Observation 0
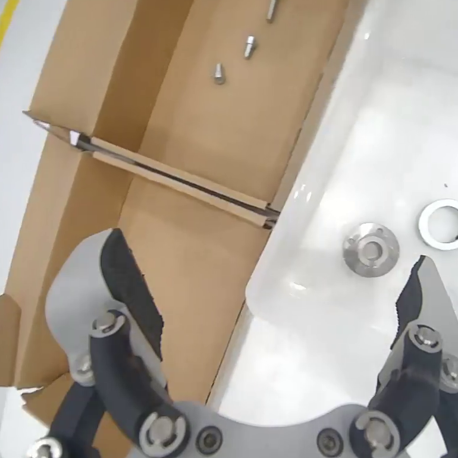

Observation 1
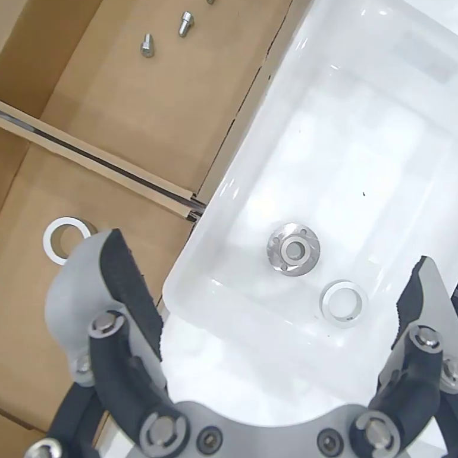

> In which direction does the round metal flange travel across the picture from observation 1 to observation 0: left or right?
right
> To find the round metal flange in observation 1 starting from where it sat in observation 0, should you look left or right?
left
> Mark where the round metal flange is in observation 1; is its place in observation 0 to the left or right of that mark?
right
